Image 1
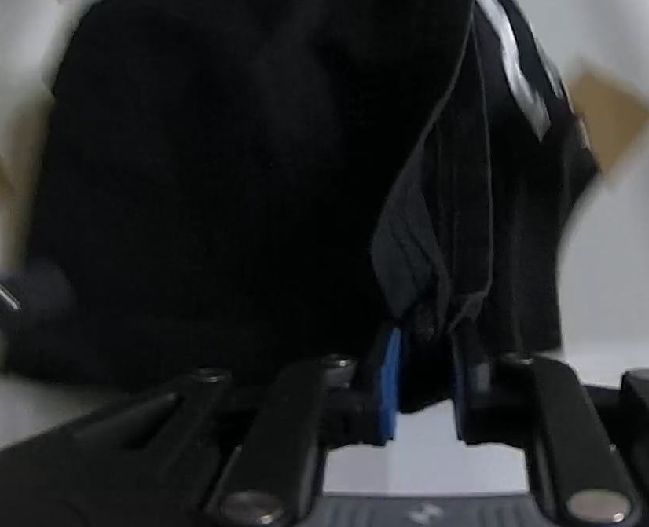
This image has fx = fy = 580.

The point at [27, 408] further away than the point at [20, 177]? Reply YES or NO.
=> NO.
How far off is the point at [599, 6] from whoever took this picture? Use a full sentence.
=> The distance between the camera and the point at [599, 6] comes out to 23.3 centimetres.
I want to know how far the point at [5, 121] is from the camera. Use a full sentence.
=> From the viewpoint of this photo, the point at [5, 121] is 33.6 centimetres away.
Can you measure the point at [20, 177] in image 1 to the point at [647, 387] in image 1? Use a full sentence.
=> The estimated distance from the point at [647, 387] in image 1 to the point at [20, 177] in image 1 is 33.1 centimetres.
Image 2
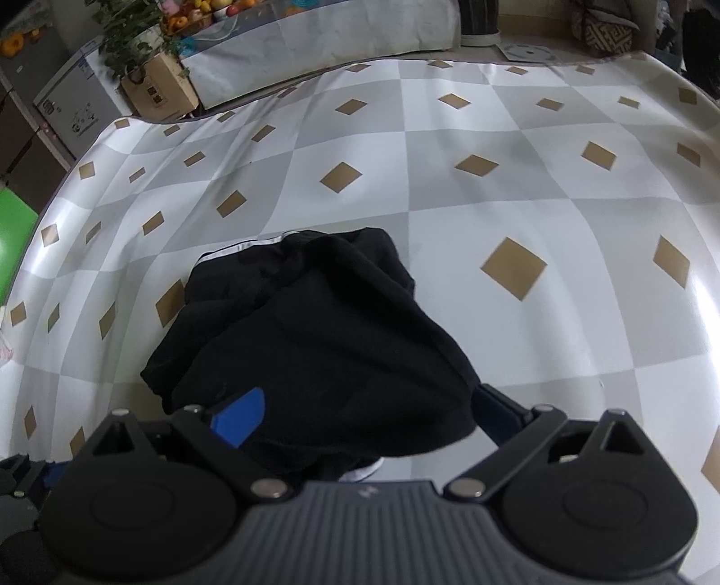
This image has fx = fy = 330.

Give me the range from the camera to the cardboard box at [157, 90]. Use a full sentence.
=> The photo places the cardboard box at [157, 90] at a depth of 106.6 centimetres.
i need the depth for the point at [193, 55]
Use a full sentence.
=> Relative to the camera, the point at [193, 55] sits at a depth of 103.6 centimetres.
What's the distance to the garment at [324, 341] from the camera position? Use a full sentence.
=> The distance from the camera to the garment at [324, 341] is 17.7 centimetres.
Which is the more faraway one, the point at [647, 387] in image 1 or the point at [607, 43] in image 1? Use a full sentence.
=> Of the point at [647, 387] in image 1 and the point at [607, 43] in image 1, the camera is farther from the point at [607, 43] in image 1.
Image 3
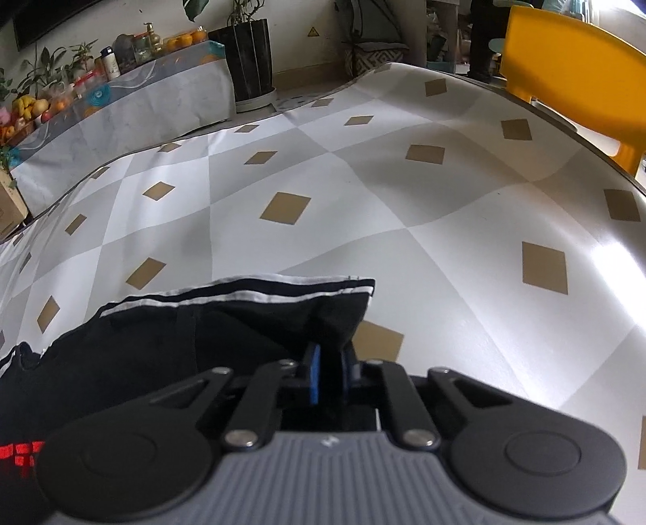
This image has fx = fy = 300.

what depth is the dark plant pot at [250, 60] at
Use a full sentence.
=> The distance from the camera to the dark plant pot at [250, 60] is 109.0 centimetres.
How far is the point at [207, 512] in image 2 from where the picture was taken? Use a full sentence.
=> Judging by eye, the point at [207, 512] in image 2 is 4.6 centimetres from the camera.
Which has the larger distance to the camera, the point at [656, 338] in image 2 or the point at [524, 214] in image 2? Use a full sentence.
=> When the point at [656, 338] in image 2 and the point at [524, 214] in image 2 are compared by camera distance, the farther is the point at [524, 214] in image 2.
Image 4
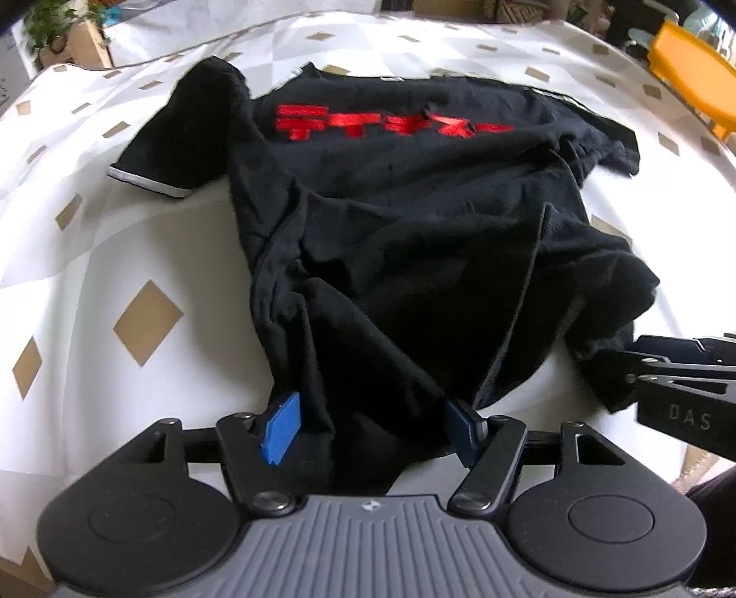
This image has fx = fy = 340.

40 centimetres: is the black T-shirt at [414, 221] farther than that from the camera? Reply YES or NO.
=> NO.
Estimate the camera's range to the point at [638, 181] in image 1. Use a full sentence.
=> In camera coordinates, the point at [638, 181] in image 1 has a depth of 20.0 centimetres.
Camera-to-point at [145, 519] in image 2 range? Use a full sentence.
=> Seen from the camera, the point at [145, 519] in image 2 lies at a depth of 4.0 centimetres.
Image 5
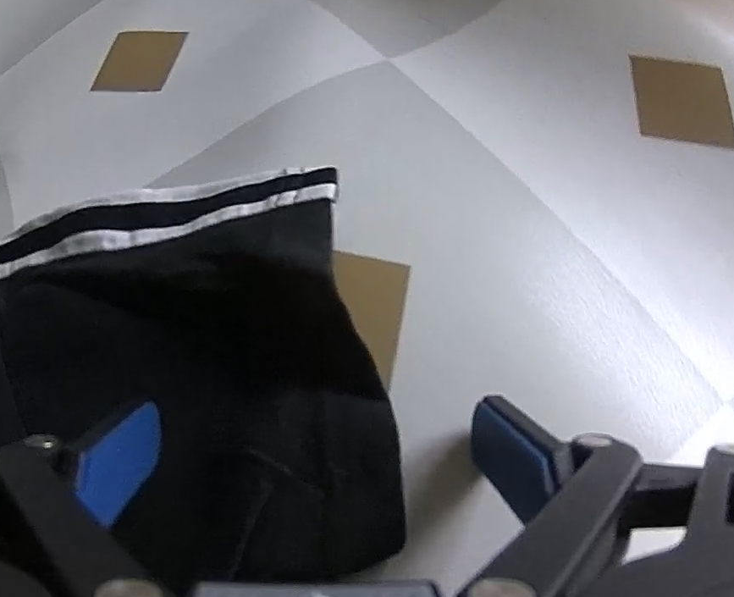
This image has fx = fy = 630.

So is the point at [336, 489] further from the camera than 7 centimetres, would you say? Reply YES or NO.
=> YES.
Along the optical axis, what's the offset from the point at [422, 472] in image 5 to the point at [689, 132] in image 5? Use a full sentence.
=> The depth of the point at [689, 132] in image 5 minus the depth of the point at [422, 472] in image 5 comes out to 5.8 centimetres.
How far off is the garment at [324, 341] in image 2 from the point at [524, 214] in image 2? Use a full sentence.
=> A string stretched from the point at [524, 214] in image 2 to the garment at [324, 341] in image 2 would measure 22.9 centimetres.
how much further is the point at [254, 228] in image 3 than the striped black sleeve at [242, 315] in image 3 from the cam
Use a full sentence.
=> How much farther the point at [254, 228] in image 3 is than the striped black sleeve at [242, 315] in image 3 from the camera: 10.5 centimetres.
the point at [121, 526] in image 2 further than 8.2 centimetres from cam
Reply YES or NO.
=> NO.
